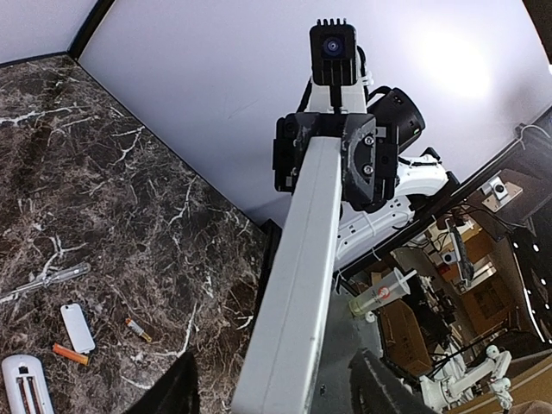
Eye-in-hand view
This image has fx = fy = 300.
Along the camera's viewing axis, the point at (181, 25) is 585 mm out.
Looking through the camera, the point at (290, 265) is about 98 mm away.
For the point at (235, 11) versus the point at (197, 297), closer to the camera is the point at (197, 297).
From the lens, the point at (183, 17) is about 575 mm away.
